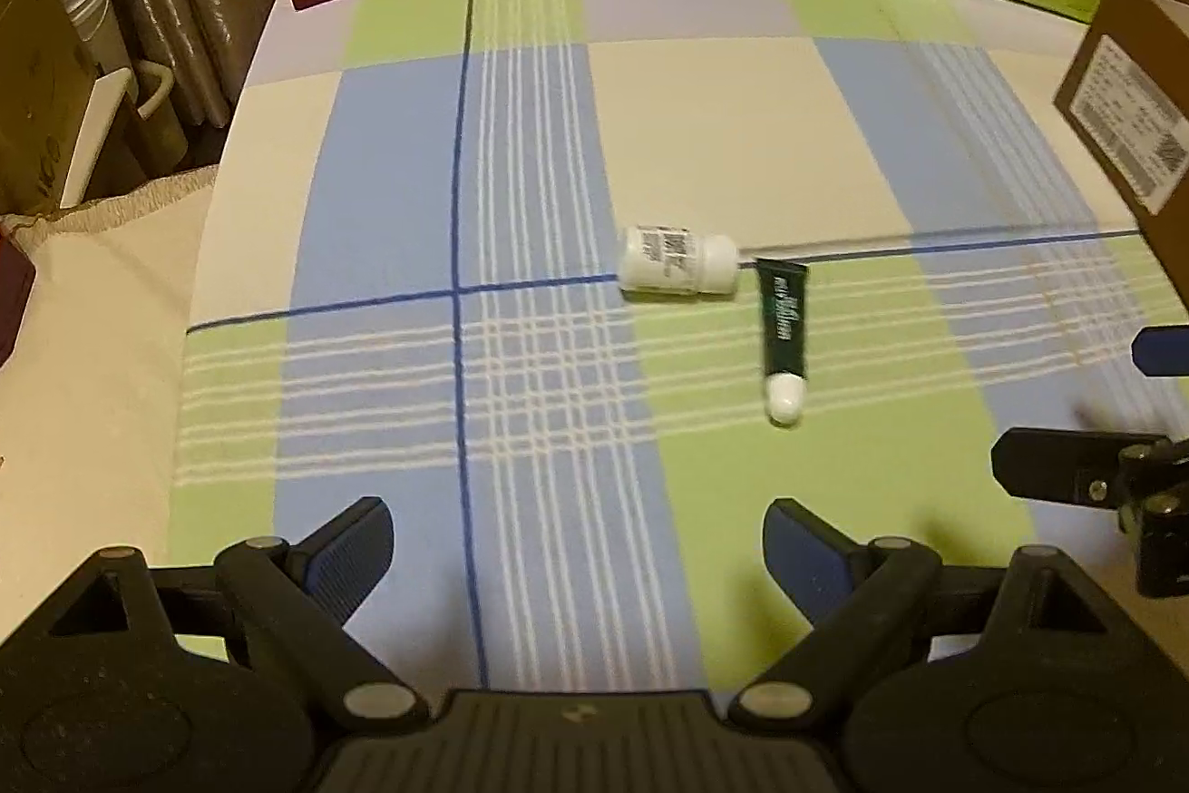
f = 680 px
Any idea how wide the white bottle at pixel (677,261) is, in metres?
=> Probably around 0.028 metres.
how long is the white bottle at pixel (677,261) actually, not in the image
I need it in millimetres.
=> Somewhere around 50 millimetres.
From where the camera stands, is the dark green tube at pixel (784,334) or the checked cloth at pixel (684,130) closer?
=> That would be the dark green tube.
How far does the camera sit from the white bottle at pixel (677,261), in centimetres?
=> About 26.5 centimetres.
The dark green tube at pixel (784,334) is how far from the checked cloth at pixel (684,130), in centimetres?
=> Approximately 13.1 centimetres.
